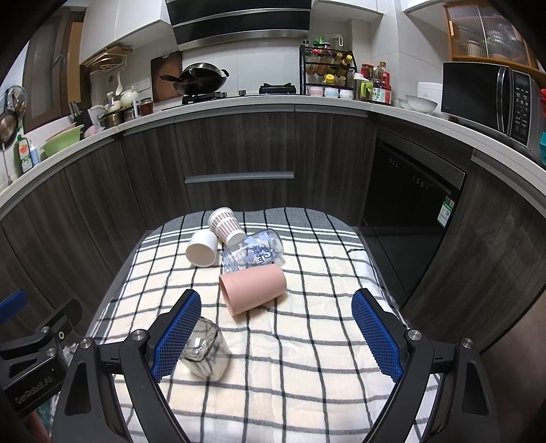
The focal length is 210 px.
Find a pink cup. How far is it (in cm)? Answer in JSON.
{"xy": [249, 288], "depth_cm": 33.2}
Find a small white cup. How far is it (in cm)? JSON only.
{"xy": [201, 249], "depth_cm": 42.8}
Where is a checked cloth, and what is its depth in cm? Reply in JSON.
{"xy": [302, 377], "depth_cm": 25.7}
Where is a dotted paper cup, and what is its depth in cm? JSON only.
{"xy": [224, 225], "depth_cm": 48.7}
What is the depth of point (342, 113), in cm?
84.6
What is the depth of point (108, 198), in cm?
86.7
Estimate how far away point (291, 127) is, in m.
0.908
